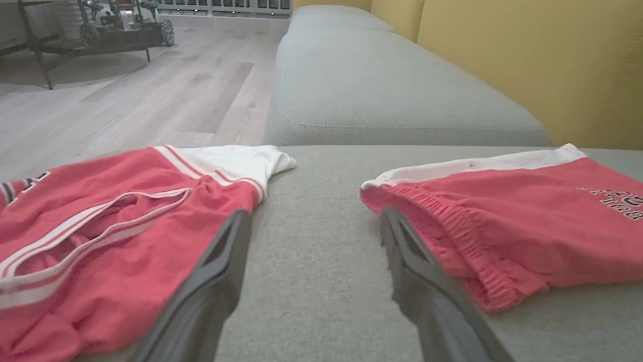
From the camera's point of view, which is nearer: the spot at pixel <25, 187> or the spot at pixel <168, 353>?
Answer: the spot at pixel <168, 353>
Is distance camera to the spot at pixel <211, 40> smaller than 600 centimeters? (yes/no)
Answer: yes
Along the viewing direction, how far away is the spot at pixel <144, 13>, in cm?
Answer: around 270.9 centimeters
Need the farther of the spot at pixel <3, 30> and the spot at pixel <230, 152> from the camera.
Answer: the spot at pixel <3, 30>
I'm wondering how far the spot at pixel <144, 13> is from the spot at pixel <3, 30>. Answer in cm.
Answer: around 105.7 centimeters
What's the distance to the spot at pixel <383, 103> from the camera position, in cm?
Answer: around 64.3 centimeters
